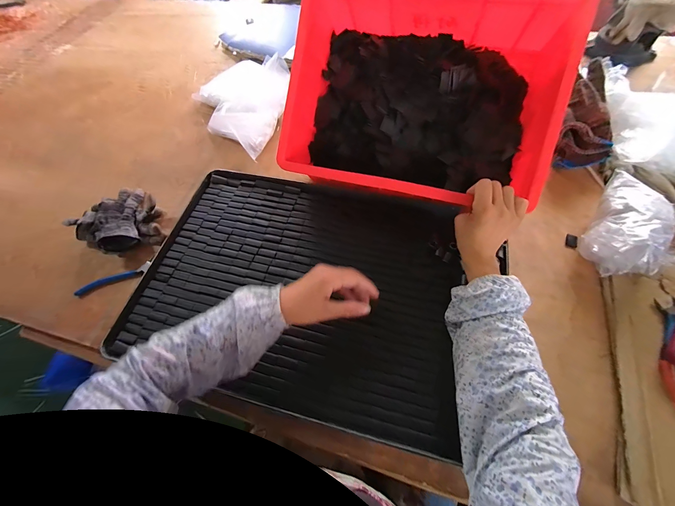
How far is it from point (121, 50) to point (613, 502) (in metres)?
1.511

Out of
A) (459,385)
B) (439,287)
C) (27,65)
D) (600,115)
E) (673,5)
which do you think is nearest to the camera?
(459,385)

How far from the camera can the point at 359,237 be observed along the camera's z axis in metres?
0.521

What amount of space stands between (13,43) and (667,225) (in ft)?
6.097

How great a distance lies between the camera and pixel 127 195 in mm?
589

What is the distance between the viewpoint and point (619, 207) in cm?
45.5

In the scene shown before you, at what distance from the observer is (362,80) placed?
521 millimetres

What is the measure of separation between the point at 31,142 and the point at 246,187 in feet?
1.994

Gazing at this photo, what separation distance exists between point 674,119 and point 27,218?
129.8 cm

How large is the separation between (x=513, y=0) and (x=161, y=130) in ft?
2.591

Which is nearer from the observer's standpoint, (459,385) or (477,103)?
(459,385)

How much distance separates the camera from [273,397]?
41.6 cm

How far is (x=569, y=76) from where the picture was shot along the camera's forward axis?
0.379 metres

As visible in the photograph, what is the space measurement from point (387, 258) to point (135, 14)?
131.6cm

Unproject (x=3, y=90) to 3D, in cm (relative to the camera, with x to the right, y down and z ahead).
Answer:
(-100.5, -49.0, 86.6)

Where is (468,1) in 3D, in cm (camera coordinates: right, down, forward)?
(19.3, -37.2, 42.5)

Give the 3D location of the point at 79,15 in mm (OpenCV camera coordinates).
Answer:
(-958, -884, 1071)

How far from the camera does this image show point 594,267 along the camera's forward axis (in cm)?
47.9

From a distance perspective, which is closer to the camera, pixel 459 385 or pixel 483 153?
pixel 459 385

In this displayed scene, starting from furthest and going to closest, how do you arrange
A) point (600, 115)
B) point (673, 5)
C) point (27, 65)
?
point (27, 65)
point (673, 5)
point (600, 115)

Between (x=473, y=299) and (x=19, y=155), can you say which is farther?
(x=19, y=155)

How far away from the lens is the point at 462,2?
428 mm

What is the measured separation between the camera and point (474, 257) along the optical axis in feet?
1.358
